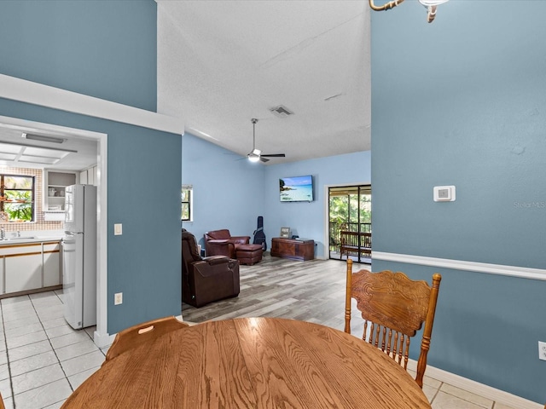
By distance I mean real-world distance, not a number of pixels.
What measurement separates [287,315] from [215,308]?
1.02m

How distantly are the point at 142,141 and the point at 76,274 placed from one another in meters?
1.65

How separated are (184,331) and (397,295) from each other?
3.56ft

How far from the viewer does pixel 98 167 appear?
9.04ft

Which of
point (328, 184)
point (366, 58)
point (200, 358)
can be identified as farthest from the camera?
point (328, 184)

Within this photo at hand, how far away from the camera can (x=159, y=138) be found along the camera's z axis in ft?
10.5

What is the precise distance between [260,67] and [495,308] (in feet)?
12.8

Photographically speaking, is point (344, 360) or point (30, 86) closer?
point (344, 360)

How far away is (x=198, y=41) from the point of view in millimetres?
3793

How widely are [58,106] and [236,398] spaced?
287 centimetres

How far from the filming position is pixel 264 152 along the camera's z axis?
7.93m

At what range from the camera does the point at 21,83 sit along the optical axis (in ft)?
7.57

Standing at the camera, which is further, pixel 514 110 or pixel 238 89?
pixel 238 89

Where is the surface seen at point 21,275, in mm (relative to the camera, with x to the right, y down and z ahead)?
(-3832, 1087, 4191)

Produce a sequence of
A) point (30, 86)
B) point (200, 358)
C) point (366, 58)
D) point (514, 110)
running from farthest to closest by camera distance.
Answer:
point (366, 58)
point (30, 86)
point (514, 110)
point (200, 358)

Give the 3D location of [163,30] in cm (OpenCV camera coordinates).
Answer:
(-147, -234, 368)

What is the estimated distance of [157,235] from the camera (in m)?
3.15

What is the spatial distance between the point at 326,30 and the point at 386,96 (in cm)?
127

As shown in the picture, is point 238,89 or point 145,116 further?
point 238,89

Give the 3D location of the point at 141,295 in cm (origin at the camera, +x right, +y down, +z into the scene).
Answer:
(-145, 100, 302)

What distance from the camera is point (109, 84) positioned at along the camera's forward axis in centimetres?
290

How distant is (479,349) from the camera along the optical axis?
6.64 ft

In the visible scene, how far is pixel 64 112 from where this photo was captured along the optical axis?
99.8 inches
